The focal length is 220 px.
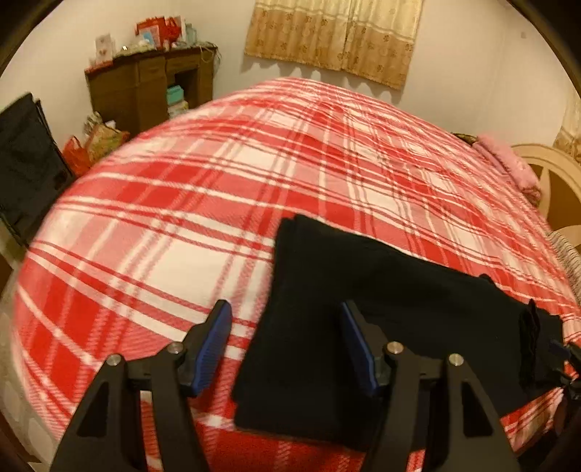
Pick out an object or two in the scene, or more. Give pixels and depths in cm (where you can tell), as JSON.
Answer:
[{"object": "red-and-white plaid bedspread", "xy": [182, 203], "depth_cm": 16.7}, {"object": "brown wooden dresser", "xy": [145, 87], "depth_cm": 97.3}, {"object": "cream patterned curtain", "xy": [334, 36]}]

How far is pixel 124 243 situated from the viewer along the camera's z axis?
5.11 inches

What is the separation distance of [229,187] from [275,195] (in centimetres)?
4.3

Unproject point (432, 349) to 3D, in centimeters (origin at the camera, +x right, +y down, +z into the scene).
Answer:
(10.3, 7.1, 11.7)

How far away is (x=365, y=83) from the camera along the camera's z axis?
5.177 feet

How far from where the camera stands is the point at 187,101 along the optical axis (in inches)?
64.30

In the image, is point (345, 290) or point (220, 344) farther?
point (345, 290)

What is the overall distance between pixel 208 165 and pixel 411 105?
7.638 ft

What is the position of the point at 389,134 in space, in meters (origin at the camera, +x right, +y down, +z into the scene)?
(0.281, -0.300, 0.486)

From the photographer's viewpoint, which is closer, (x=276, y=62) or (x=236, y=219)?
(x=236, y=219)

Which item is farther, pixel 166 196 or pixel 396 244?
pixel 396 244

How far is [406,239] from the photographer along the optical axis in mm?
213

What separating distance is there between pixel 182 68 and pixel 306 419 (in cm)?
212.2

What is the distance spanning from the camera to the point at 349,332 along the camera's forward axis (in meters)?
0.098

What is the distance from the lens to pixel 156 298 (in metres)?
0.113

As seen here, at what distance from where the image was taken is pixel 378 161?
0.334 metres

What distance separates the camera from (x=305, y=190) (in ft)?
0.721

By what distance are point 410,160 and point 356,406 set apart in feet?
1.505
